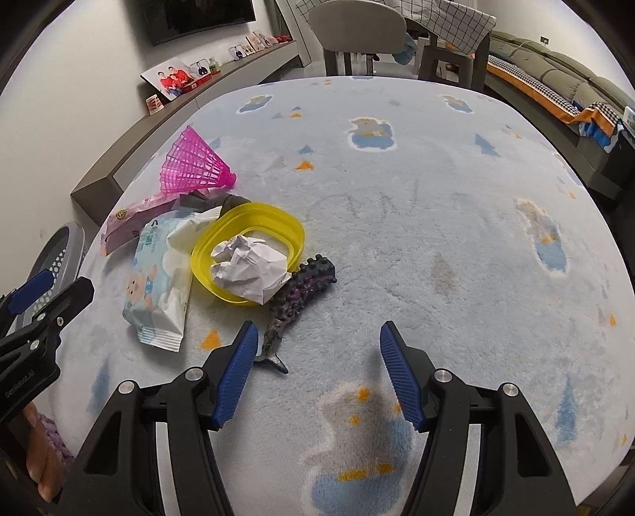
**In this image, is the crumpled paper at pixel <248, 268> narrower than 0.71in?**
No

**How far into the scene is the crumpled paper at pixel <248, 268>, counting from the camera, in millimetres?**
Roughly 128mm.

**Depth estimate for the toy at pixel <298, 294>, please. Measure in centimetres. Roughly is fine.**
Close to 14cm.

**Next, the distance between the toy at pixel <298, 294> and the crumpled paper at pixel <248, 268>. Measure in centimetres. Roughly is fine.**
Just about 3cm.

